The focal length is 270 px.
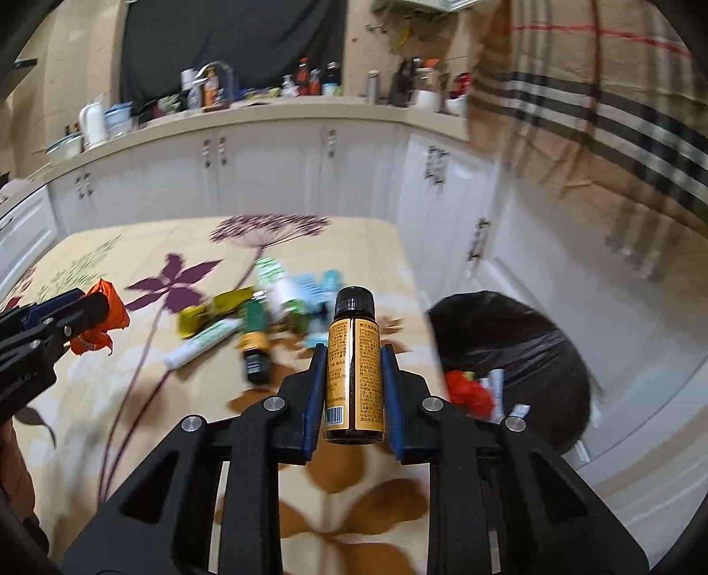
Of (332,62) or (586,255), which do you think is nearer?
(586,255)

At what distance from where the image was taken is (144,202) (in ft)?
3.049

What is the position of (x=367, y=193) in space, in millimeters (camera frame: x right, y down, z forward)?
(51, -400, 1145)

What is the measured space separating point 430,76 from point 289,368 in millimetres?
1346

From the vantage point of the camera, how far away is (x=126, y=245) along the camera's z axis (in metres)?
0.324

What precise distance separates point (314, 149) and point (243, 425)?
109.1cm

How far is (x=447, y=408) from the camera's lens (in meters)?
0.075

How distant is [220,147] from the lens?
0.889 meters

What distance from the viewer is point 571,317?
14.27 inches

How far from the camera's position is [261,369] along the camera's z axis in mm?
175

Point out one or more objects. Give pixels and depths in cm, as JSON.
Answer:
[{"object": "black-lined trash bin", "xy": [513, 349], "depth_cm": 37.6}, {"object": "small brown bottle", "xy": [354, 367], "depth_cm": 10.3}]

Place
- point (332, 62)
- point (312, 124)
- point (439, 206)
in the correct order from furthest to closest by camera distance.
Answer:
point (332, 62) > point (312, 124) > point (439, 206)

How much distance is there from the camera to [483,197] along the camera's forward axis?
599mm

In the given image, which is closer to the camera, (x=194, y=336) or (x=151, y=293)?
(x=194, y=336)

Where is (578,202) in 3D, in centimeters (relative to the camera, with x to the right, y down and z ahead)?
(31.7, -11.7, 27.9)

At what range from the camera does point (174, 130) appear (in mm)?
776

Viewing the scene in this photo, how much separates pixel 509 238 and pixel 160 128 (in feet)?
4.140

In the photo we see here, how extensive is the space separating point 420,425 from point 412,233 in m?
1.059
